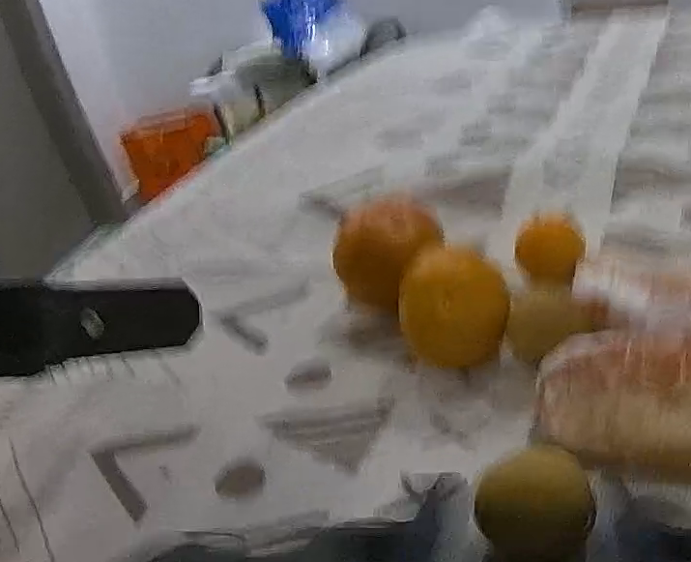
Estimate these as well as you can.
<question>Is it the spot at (224, 2) or the spot at (91, 23) that's closer to the camera?
1: the spot at (91, 23)
2: the spot at (224, 2)</question>
<answer>2</answer>
<question>Figure out whether the spot at (646, 126) or the spot at (248, 458) is nearer the camera.
1: the spot at (248, 458)
2: the spot at (646, 126)</question>
<answer>1</answer>
<question>How far does the camera sit from the spot at (79, 225)?
1: 2.79 meters
2: 1.53 meters</question>
<answer>1</answer>
<question>Please report the distance between the lens and the spot at (231, 229).
1: 0.38 meters
2: 0.08 meters
3: 0.22 meters
4: 0.13 meters</question>
<answer>1</answer>
<question>Say the depth of the spot at (126, 79).
1: 2.64 meters
2: 1.23 meters</question>
<answer>1</answer>
